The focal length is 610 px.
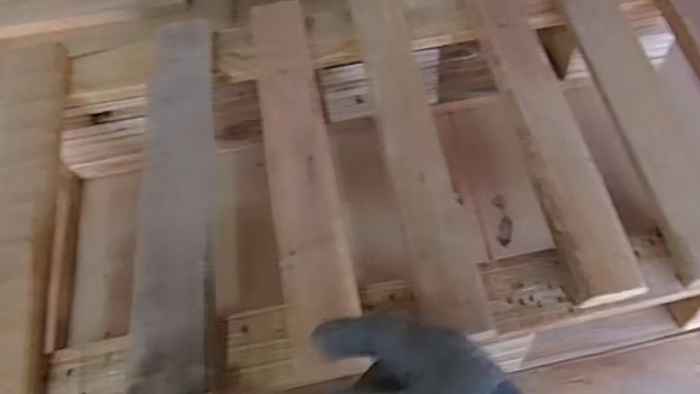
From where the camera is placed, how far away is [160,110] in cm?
52.9

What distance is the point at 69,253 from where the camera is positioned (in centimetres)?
61.3

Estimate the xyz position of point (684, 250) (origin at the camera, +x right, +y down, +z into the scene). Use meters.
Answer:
(0.250, 0.040, 0.431)

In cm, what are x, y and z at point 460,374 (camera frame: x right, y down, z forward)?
(5.6, 8.8, 30.2)

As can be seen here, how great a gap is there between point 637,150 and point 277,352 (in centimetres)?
32.0

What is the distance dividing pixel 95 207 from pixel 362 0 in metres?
0.336

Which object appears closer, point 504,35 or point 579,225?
point 579,225

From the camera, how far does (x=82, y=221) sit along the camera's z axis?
2.089 ft

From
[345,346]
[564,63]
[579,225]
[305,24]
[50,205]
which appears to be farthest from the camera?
[564,63]

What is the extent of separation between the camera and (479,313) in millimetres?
413

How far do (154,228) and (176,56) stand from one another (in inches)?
6.48

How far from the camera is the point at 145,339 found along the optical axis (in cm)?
42.2

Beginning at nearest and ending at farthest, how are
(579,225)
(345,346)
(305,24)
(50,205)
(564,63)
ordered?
(345,346) → (579,225) → (50,205) → (305,24) → (564,63)

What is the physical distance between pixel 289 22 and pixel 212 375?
0.324m

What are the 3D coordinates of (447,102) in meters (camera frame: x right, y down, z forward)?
(0.111, -0.106, 0.670)

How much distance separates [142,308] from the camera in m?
0.436

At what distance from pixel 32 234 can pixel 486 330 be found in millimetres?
339

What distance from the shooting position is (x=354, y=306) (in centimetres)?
43.1

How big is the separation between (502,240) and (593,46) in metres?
0.202

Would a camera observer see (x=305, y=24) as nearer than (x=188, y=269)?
No

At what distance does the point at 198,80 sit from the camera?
1.781ft

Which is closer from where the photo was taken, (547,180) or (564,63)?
(547,180)

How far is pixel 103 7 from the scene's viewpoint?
82.2cm
